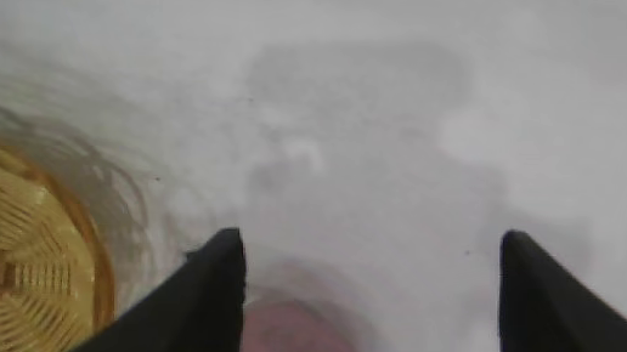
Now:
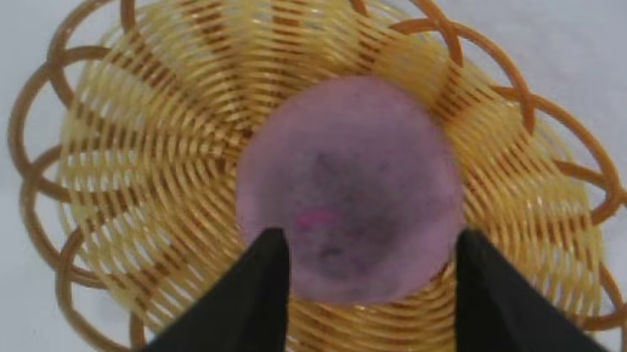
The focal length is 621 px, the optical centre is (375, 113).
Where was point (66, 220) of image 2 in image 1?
out of view
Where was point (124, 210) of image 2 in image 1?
out of view
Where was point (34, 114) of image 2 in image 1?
out of view
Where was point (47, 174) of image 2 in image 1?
out of view
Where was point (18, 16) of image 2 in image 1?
out of view
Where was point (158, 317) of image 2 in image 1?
out of view
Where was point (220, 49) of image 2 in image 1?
out of view
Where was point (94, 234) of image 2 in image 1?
out of view
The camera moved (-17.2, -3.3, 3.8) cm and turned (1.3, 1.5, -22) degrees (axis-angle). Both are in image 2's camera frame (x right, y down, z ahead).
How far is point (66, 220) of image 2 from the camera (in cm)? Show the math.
Match in image 1: out of view, so can't triangulate
Depth by eye ~ 17.9 cm
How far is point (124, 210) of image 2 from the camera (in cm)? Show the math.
Match in image 1: out of view, so can't triangulate
Depth by eye ~ 18.8 cm
